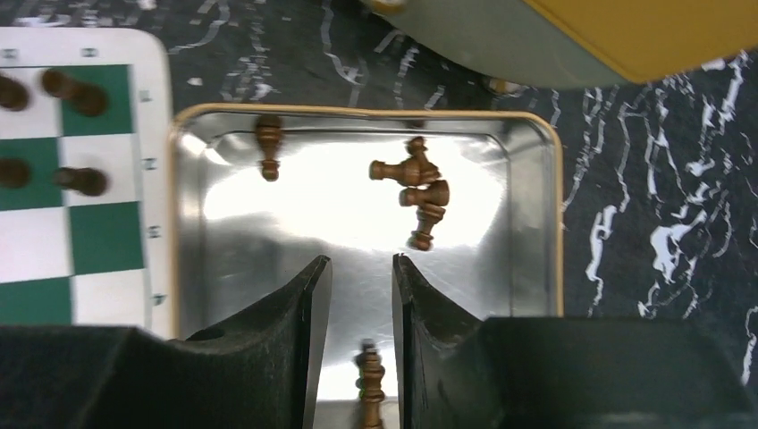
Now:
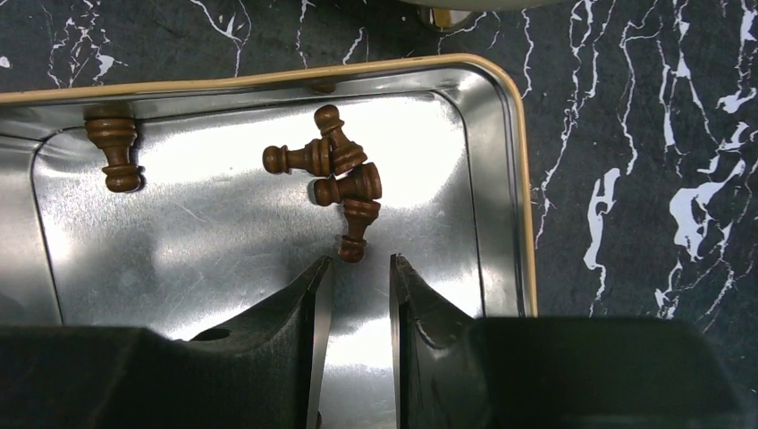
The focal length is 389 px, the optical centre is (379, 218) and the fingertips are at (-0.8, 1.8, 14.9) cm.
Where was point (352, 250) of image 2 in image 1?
[426, 242]
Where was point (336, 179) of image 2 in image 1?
[419, 189]
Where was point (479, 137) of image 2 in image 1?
[521, 171]
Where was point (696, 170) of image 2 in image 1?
[670, 214]
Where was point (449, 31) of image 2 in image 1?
[503, 95]
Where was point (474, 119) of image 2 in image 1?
[518, 158]
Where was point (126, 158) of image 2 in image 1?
[274, 156]
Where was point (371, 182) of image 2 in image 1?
[442, 193]
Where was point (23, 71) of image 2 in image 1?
[205, 89]
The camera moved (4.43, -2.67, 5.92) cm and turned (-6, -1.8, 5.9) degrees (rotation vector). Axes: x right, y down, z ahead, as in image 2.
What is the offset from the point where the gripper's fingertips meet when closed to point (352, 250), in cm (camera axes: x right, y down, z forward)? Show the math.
Match in image 1: (426, 242)
Lens distortion: small
Without the rotation = (426, 242) rotated by (6, 1.8, -5.9) degrees = (439, 196)
Disparity in x = 439 - 352 = 87 px
Pixels from centre = 439 - 379 = 60 px
Depth = (focal length * move right - pixels from centre * move ahead) / disparity = (389 * 4.43 - 60 * 5.92) / 87 = (1723.27 - 355.2) / 87 = 1368.07 / 87 = 15.7 cm
Right of the camera = (x - centre x) * depth / focal length = (352 - 379) * 15.7 / 389 = -1.1 cm
Down from the camera = (y - centre y) * depth / focal length = (250 - 218) * 15.7 / 389 = 1.3 cm
From the fingertips = (right, down, depth) - fingertips = (-1.1, 1.3, 15.7) - (-0.8, 1.8, 14.9) = (-0.3, -0.5, 0.8) cm
Between the fingers? maybe
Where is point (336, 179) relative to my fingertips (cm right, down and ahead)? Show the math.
Match in image 1: (419, 189)
Lens distortion: small
Without the rotation = (419, 189) rotated by (6, 1.8, -5.9) degrees = (427, 143)
Disparity in x = 427 - 336 = 91 px
Pixels from centre = 427 - 379 = 48 px
Depth = (focal length * move right - pixels from centre * move ahead) / disparity = (389 * 4.43 - 48 * 5.92) / 91 = (1723.27 - 284.16) / 91 = 1439.11 / 91 = 15.8 cm
Right of the camera = (x - centre x) * depth / focal length = (336 - 379) * 15.8 / 389 = -1.7 cm
Down from the camera = (y - centre y) * depth / focal length = (179 - 218) * 15.8 / 389 = -1.6 cm
From the fingertips = (right, down, depth) - fingertips = (-1.7, -1.6, 15.8) - (-0.8, 1.8, 14.9) = (-0.9, -3.4, 0.9) cm
Between the fingers? no
